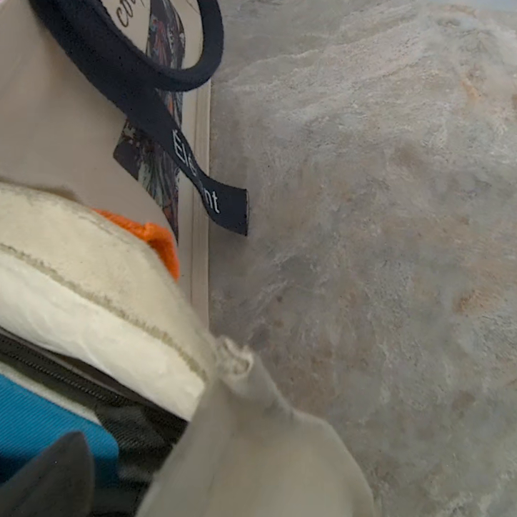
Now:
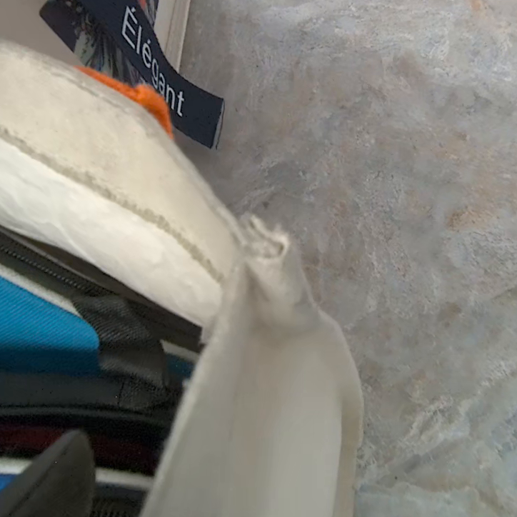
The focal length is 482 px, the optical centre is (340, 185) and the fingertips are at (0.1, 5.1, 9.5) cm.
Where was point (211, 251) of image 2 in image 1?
[203, 363]
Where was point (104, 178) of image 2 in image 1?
[119, 300]
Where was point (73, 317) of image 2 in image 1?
[96, 427]
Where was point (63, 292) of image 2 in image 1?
[87, 403]
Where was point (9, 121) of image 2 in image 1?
[44, 255]
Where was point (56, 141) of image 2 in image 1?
[81, 270]
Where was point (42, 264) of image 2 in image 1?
[69, 378]
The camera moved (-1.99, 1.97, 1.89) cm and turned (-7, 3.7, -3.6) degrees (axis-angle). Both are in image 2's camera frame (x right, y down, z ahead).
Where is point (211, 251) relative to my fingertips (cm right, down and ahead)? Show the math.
Same point in image 1: (203, 363)
Lens distortion: small, but non-square pixels can throw off triangulation
Estimated depth: about 13.8 cm
Right of the camera = (x - centre x) * depth / focal length = (211 - 340) * 13.8 / 482 = -3.7 cm
Down from the camera = (y - centre y) * depth / focal length = (251 - 185) * 13.8 / 482 = 1.9 cm
From the fingertips = (right, down, depth) - fingertips = (-3.7, 1.9, 13.8) - (0.1, 5.1, 9.5) = (-3.8, -3.2, 4.3) cm
Would the fingertips close on that exact spot? no
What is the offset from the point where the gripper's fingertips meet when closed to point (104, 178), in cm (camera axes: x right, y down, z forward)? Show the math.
Same point in image 1: (119, 300)
Lens distortion: small, but non-square pixels can throw off triangulation
Estimated depth: about 13.8 cm
Right of the camera = (x - centre x) * depth / focal length = (104 - 340) * 13.8 / 482 = -6.8 cm
Down from the camera = (y - centre y) * depth / focal length = (178 - 185) * 13.8 / 482 = -0.2 cm
From the fingertips = (right, down, depth) - fingertips = (-6.8, -0.2, 13.8) - (0.1, 5.1, 9.5) = (-6.9, -5.3, 4.3) cm
Would the fingertips close on that exact spot? no
